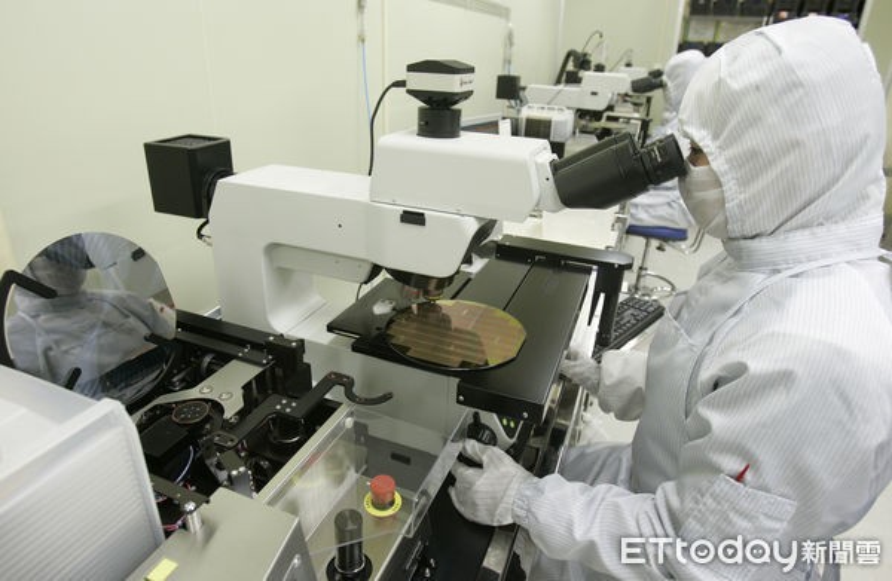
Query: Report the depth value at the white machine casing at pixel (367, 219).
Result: approximately 88.6 centimeters
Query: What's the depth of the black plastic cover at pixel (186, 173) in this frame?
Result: approximately 96.8 centimeters
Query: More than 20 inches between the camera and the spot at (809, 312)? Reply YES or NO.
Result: YES
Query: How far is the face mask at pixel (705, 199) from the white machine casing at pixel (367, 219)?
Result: approximately 46.3 centimeters
